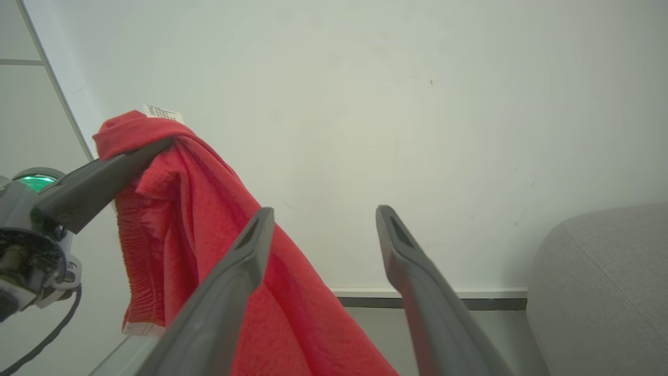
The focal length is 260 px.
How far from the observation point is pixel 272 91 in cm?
58.3

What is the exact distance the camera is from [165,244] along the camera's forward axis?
0.177 metres

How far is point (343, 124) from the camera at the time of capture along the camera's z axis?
0.569m

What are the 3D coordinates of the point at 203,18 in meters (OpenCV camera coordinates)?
(-0.288, -0.418, 0.553)

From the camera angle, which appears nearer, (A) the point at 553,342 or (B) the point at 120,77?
(A) the point at 553,342

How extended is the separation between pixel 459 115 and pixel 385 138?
0.149m

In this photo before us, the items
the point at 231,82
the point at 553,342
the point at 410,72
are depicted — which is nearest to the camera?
the point at 553,342

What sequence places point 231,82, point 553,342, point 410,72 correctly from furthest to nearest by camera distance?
point 231,82, point 410,72, point 553,342

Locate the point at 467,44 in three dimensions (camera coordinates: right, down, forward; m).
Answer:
(0.240, -0.295, 0.453)

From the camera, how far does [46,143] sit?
1.904 feet

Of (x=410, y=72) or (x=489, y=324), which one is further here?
(x=489, y=324)

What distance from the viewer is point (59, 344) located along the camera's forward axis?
0.578 meters

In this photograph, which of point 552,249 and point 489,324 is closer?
point 552,249

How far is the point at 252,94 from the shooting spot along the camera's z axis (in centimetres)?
59.7

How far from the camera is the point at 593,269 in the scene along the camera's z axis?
0.325 m

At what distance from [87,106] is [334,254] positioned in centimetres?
79.6

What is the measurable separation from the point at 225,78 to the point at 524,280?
0.851m

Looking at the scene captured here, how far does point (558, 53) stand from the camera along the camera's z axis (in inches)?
16.56

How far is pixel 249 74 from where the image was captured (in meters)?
0.579

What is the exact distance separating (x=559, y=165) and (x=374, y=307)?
0.555 meters

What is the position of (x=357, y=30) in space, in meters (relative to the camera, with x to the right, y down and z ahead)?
(0.046, -0.345, 0.491)

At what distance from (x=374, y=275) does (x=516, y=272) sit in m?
0.338

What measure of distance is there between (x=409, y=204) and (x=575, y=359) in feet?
1.228
